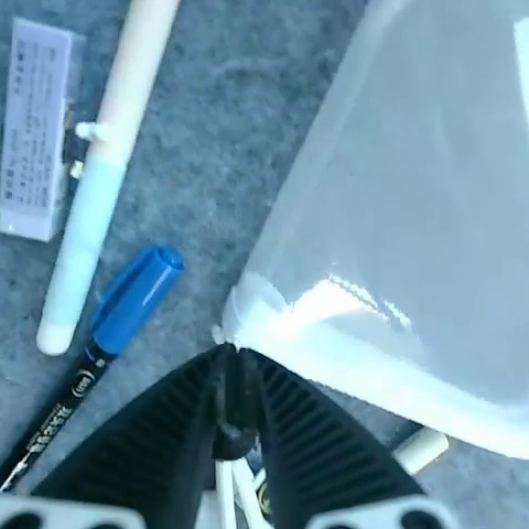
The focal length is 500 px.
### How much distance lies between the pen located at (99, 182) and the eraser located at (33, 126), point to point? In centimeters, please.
2.3 centimetres

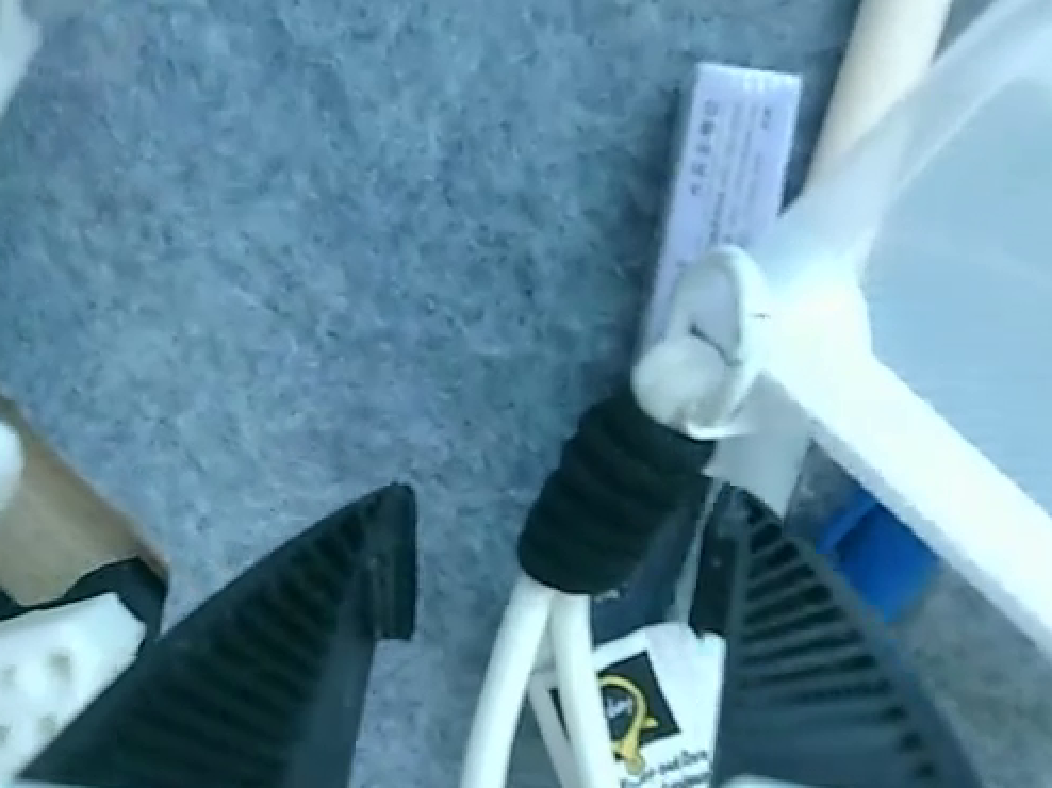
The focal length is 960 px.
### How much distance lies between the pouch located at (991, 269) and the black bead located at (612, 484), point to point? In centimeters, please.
7.1 centimetres

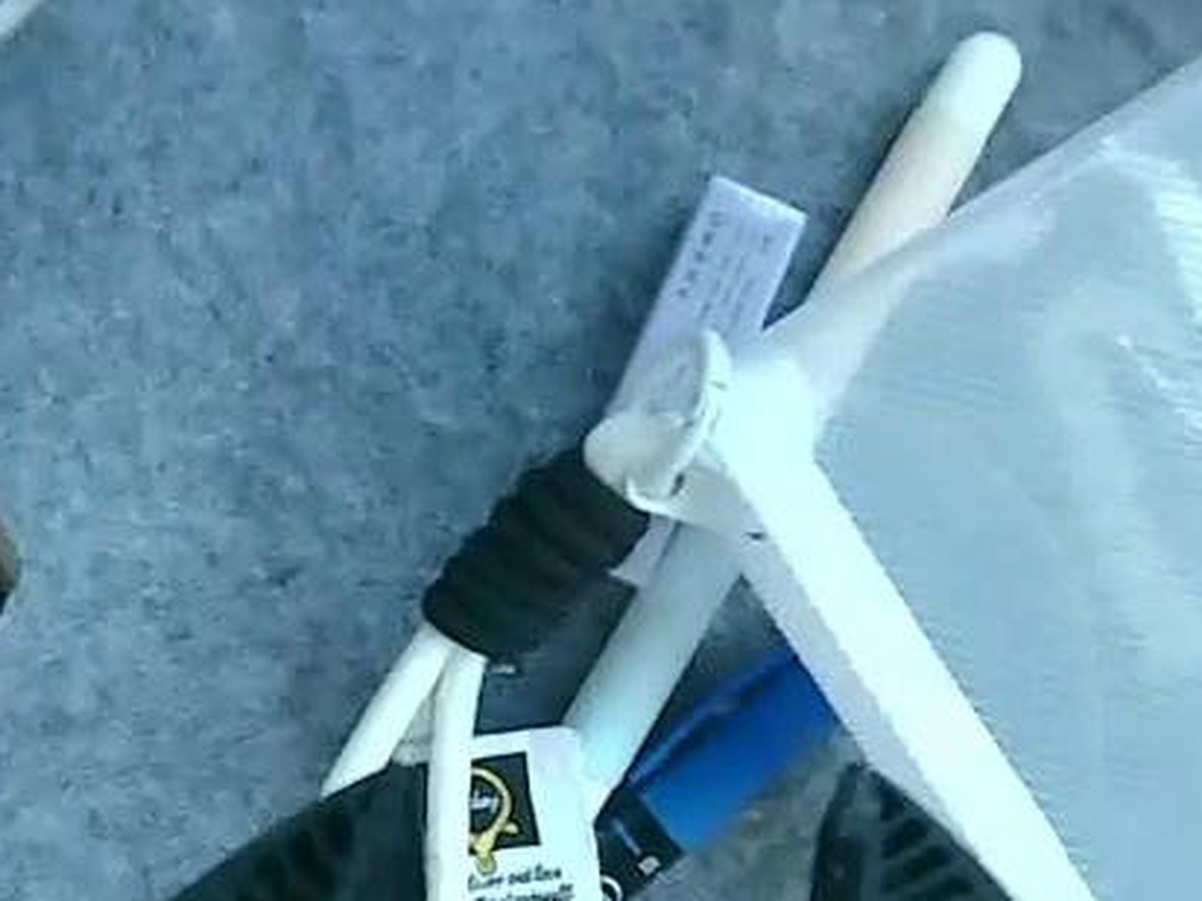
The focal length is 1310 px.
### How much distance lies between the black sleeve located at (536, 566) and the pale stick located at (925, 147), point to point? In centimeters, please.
9.1 centimetres

